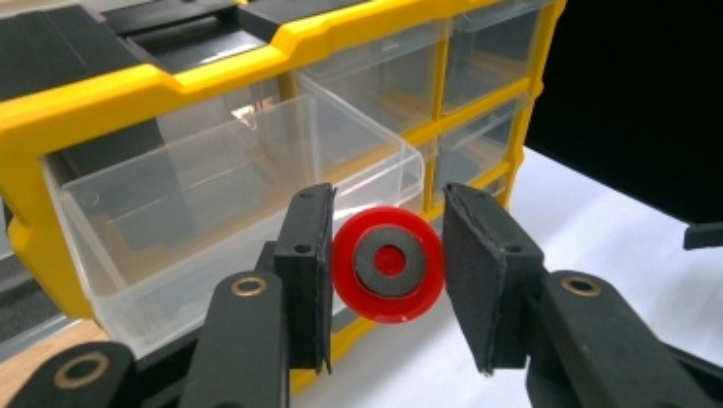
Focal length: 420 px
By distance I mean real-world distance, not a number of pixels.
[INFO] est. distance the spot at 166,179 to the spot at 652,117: 1.111m
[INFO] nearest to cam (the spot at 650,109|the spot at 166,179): The spot at 166,179
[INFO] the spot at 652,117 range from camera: 0.979m
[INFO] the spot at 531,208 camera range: 0.571m
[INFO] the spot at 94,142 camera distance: 0.178m
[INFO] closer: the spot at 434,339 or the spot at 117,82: The spot at 117,82
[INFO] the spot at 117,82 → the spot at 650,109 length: 1.117m
